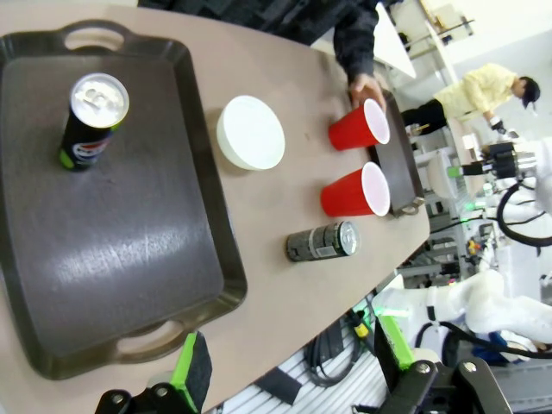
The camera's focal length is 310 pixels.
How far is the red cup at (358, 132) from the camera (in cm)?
65.3
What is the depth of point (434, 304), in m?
0.85
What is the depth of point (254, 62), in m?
0.54
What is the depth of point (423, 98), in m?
3.49
